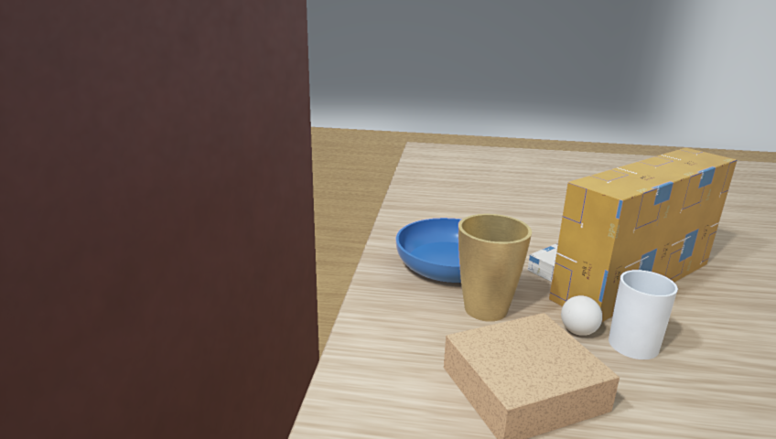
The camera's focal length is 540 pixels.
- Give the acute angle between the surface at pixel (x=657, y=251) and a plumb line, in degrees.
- 0°
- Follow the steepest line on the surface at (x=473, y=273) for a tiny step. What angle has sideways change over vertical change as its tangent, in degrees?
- 8°
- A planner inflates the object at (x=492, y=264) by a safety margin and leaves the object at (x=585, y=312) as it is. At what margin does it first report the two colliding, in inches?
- 2.1 inches
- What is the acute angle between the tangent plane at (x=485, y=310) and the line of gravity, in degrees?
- 11°
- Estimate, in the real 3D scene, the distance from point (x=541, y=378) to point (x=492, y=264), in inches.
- 5.5 inches
